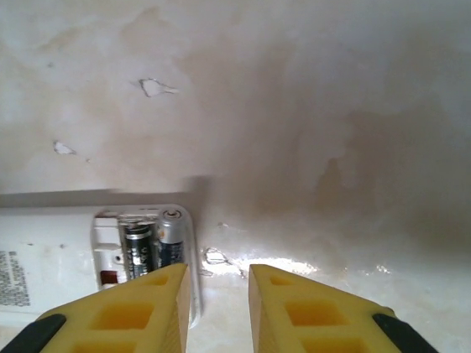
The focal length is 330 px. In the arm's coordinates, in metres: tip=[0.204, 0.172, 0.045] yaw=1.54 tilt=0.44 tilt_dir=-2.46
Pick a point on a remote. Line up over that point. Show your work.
Remote: at (49, 244)
Going straight down, the gripper lands at: (246, 234)
Error right in the image ≈ -0.077 m
Error up in the image ≈ -0.005 m
Image right, in the arm's axes = (cos(yaw), sin(yaw)) = (cos(1.54), sin(1.54)) = (0.031, 1.000)
Image up, in the arm's axes = (-sin(yaw), cos(yaw)) = (-1.000, 0.031)
Move = error right * image right + error up * image up = -0.077 * (0.031, 1.000) + (-0.005) * (-1.000, 0.031) = (0.003, -0.077) m
Goal = tip + move = (0.204, 0.172) + (0.003, -0.077) = (0.207, 0.095) m
Distance to move = sqrt(0.003^2 + (-0.077)^2) = 0.077 m
Already lined up (within 0.02 m)? 0.077 >= 0.02, so no
